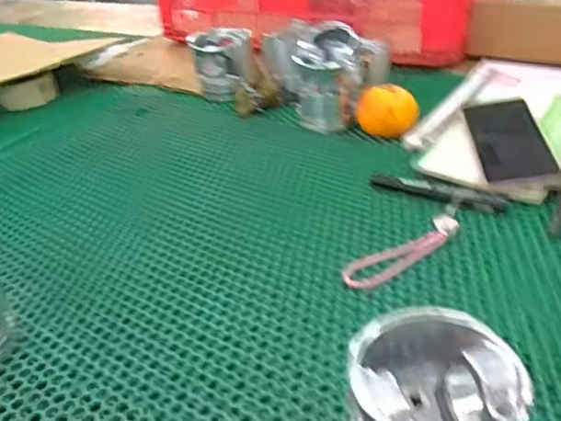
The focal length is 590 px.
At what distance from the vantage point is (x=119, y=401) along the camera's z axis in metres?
0.429

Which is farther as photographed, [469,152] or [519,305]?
[469,152]

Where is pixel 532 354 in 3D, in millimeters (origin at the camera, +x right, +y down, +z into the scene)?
(183, 104, 429)

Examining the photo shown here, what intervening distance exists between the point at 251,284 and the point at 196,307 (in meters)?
0.054

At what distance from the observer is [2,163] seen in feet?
2.681

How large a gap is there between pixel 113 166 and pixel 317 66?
0.971 feet

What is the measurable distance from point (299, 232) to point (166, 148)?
0.294m

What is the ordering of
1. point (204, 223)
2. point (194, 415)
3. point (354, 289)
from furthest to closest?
point (204, 223)
point (354, 289)
point (194, 415)

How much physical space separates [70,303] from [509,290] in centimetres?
38.1

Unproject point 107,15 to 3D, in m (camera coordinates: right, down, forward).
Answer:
(-0.505, -0.569, 1.722)

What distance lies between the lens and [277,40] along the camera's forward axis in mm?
854

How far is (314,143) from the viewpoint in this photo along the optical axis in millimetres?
767

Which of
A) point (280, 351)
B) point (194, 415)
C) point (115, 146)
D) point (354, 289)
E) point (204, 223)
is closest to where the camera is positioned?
point (194, 415)

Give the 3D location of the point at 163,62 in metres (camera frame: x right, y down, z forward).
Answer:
(-0.224, -0.284, 1.130)

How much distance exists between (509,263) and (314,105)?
1.192 feet

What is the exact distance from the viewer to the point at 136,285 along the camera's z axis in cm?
54.9

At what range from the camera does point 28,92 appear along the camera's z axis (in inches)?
38.55

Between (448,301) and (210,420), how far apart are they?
214mm

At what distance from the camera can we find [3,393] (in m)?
0.447

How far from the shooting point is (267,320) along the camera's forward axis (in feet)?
1.609

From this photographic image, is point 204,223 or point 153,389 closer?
point 153,389

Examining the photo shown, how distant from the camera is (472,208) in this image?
1.915 feet

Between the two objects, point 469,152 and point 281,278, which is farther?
point 469,152
